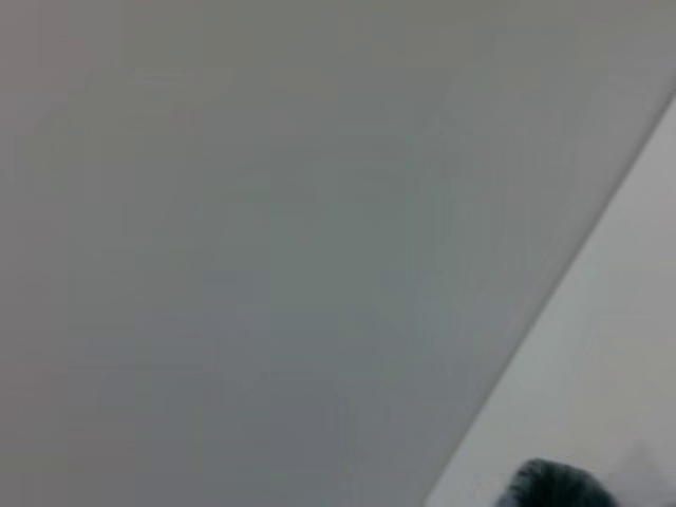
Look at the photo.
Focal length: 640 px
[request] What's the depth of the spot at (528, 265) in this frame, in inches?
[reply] About 15.2 inches
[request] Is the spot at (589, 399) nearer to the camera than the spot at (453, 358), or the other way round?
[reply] The spot at (589, 399)
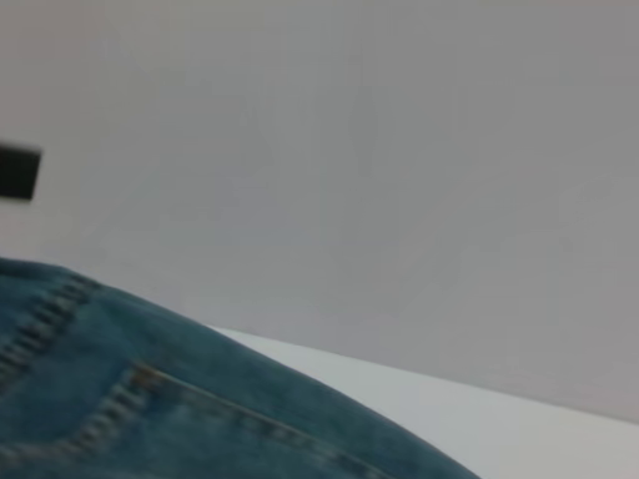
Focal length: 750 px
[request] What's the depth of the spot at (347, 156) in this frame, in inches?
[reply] About 14.7 inches
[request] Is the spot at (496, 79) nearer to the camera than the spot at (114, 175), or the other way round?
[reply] The spot at (496, 79)
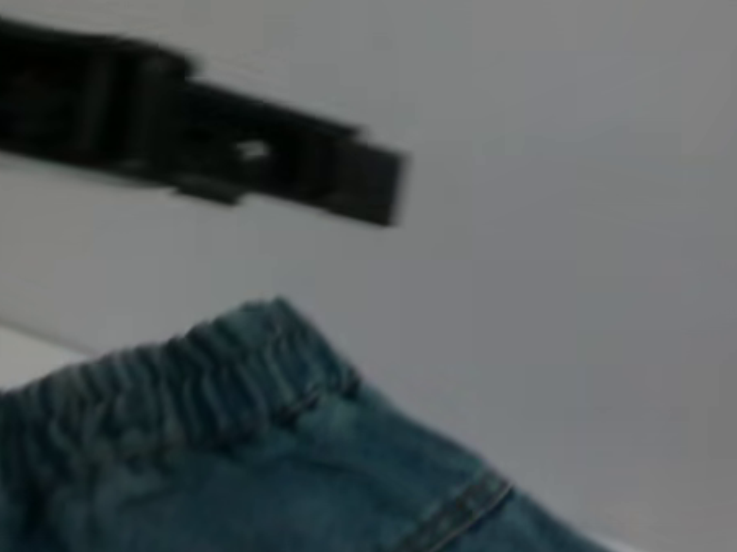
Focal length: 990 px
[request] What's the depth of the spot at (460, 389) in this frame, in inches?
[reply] About 17.1 inches
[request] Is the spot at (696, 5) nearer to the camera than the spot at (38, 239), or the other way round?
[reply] The spot at (696, 5)
